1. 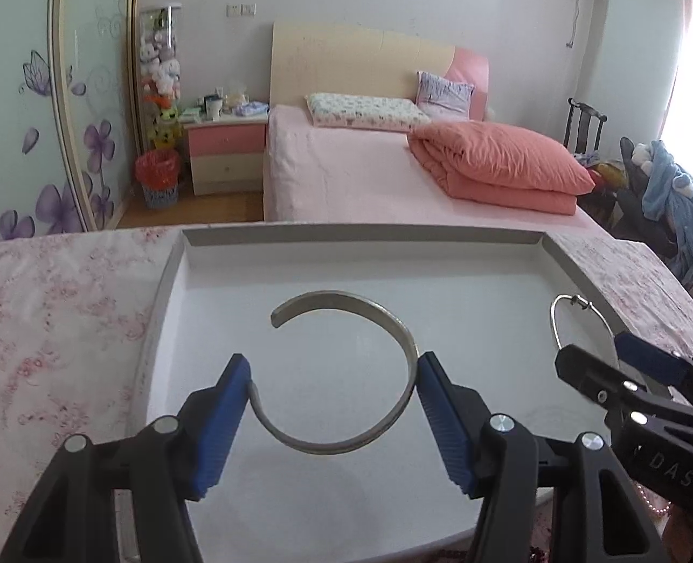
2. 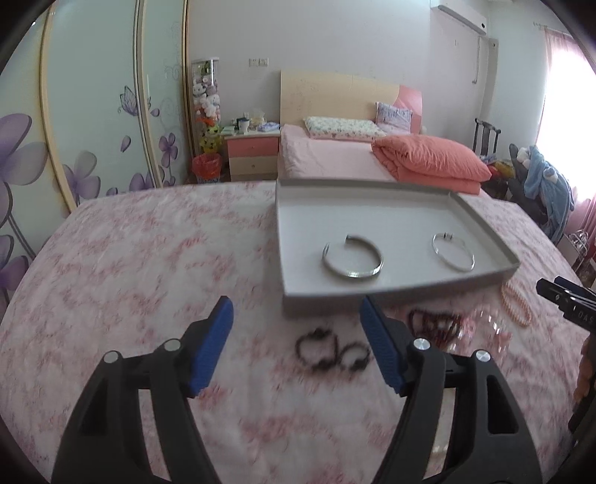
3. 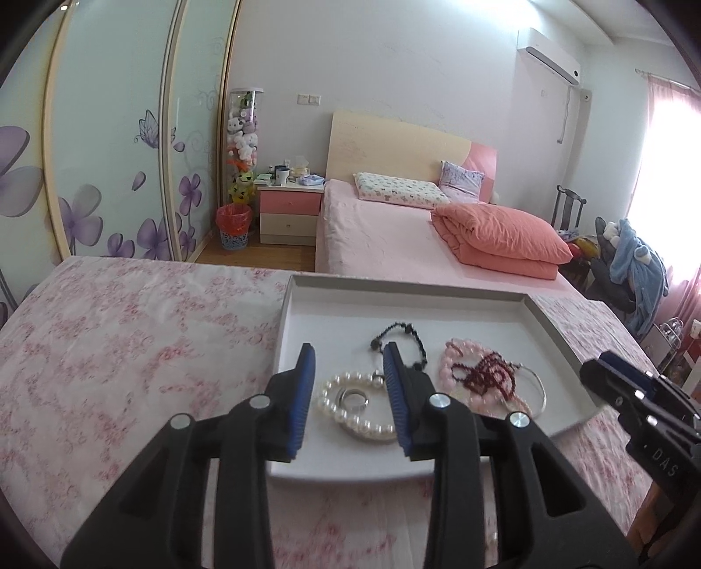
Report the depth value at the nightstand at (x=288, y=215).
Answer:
72.2 inches.
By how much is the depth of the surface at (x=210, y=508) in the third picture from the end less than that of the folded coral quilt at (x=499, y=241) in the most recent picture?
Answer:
37.1 inches.
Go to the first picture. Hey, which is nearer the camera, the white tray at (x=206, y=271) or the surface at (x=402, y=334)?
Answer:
The surface at (x=402, y=334).
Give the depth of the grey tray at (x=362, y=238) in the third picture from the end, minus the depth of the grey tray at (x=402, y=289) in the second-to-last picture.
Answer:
2.9 inches.
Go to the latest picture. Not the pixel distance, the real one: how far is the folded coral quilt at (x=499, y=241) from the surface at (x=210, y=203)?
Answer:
77.1 inches.
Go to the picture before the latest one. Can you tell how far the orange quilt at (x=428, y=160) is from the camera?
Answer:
40.4 inches.
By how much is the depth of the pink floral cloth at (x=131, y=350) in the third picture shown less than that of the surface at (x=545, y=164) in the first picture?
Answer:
33.1 inches.
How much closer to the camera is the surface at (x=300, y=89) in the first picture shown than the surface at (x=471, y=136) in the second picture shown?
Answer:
16.0 inches.
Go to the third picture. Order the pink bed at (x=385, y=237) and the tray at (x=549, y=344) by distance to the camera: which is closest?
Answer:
The tray.
